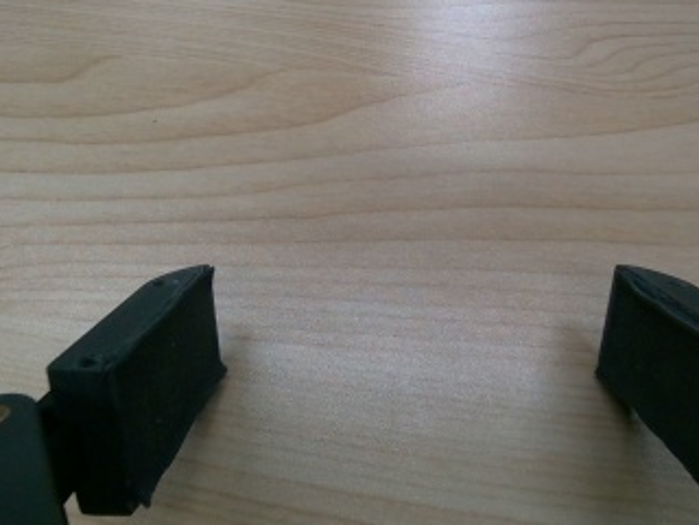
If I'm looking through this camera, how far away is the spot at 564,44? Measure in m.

Approximately 0.147 metres.

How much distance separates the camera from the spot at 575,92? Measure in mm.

The spot at 575,92 sits about 138 millimetres away.

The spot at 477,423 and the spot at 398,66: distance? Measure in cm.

They're about 10.6 centimetres apart.

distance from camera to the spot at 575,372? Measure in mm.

About 100 millimetres from the camera.

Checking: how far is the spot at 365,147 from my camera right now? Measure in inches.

The depth is 5.2 inches.

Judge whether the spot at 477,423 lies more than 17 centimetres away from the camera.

No

